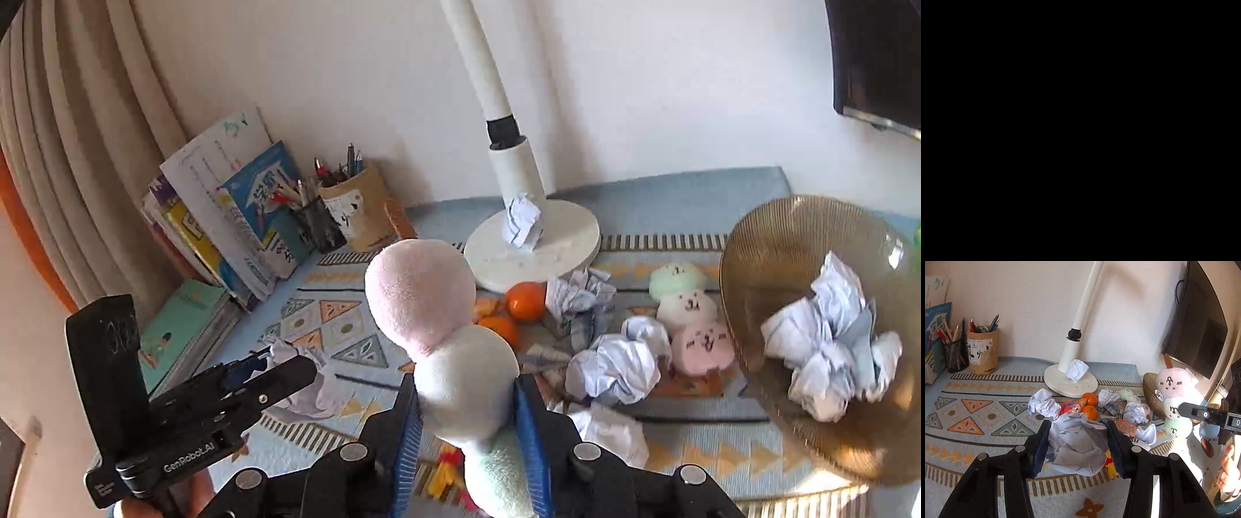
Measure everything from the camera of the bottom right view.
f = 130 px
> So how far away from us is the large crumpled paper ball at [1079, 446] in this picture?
approximately 10.5 cm
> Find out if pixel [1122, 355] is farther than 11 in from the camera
yes
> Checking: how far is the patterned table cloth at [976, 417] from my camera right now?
approximately 19.7 cm
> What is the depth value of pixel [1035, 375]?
approximately 36.8 cm
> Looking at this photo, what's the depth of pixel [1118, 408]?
approximately 33.5 cm
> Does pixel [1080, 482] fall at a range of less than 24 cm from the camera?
yes
